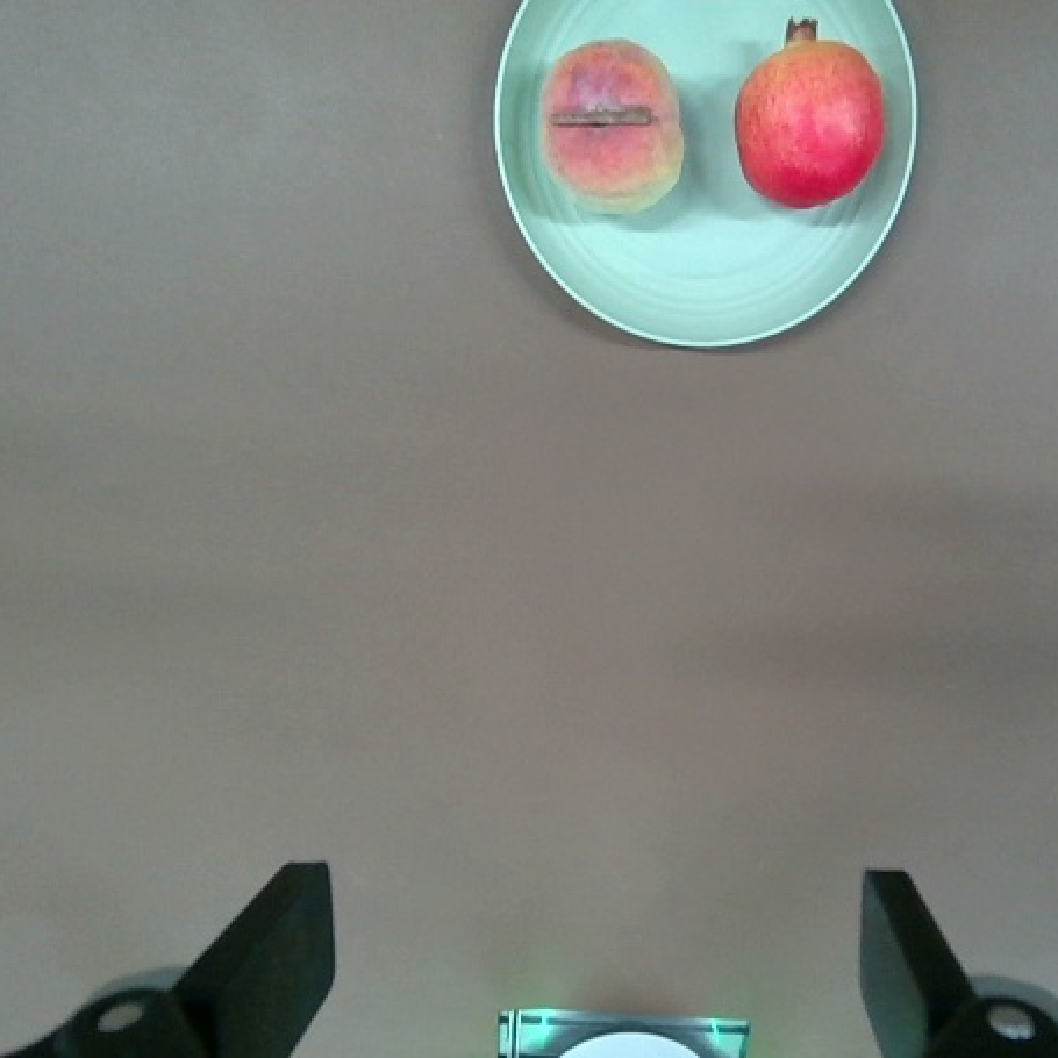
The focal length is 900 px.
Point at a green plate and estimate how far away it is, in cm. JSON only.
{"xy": [712, 268], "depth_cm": 52.0}
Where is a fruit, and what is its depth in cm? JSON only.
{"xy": [810, 105], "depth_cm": 43.7}
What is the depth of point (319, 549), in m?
0.570
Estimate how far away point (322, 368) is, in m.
0.535
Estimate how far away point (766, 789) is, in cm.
63.2
